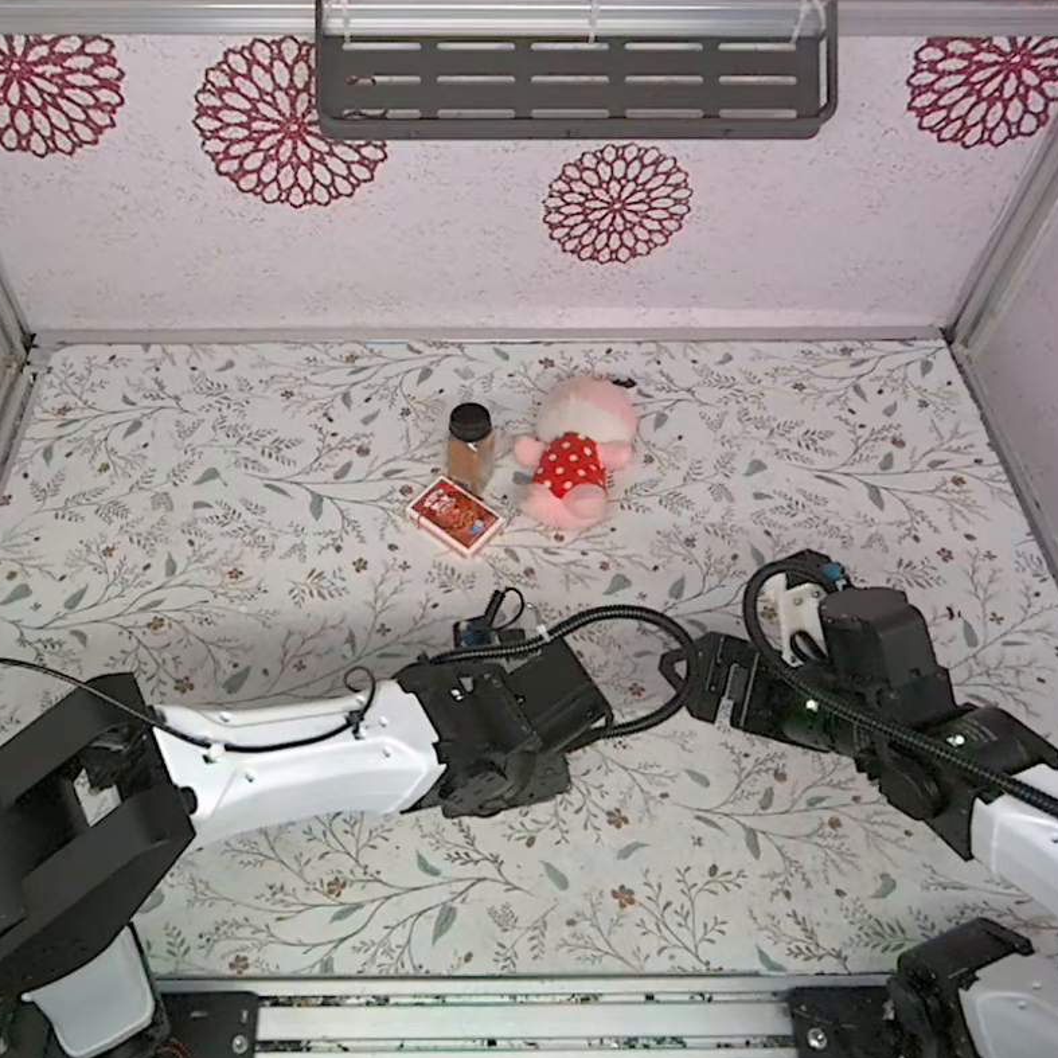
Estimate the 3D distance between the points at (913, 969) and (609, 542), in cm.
46.7
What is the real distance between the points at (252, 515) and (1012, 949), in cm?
75.6
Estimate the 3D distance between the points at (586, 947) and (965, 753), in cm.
36.1
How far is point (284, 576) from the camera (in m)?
1.021
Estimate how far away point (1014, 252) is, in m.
1.159
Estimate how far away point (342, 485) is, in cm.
109.6
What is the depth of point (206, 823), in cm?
47.1
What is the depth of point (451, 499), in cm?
106.1
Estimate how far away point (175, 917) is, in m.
0.819
